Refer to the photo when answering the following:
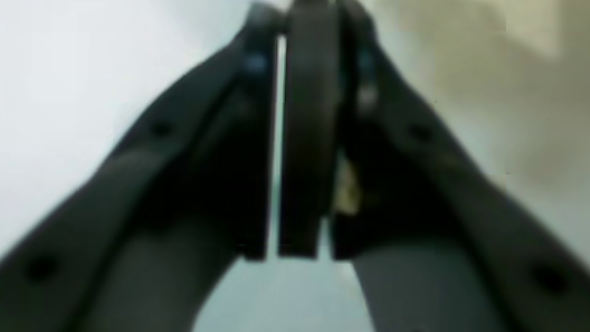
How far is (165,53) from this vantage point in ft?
0.532

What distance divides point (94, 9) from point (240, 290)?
0.094 m

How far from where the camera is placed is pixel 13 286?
0.064 meters

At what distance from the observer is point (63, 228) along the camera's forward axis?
0.072 m

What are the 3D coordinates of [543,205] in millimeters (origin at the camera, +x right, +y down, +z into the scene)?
(68, 10, 169)

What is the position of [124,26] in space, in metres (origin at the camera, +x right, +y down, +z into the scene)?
(-0.046, -0.038, 0.160)

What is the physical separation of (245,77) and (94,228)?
3.5 cm

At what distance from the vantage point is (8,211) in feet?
0.614

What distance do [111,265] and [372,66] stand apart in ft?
0.174

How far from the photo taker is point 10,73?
16.8cm

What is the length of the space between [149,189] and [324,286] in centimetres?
12.0

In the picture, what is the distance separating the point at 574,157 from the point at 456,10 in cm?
5.2

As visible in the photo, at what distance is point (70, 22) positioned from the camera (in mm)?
161

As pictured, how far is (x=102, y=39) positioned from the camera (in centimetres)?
16.2

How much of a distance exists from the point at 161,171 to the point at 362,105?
0.033 meters

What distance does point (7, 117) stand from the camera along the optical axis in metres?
0.174

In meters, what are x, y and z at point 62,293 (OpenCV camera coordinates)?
(-0.023, 0.012, 0.063)

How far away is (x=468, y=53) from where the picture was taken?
15.5 cm

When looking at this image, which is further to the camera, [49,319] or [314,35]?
[314,35]
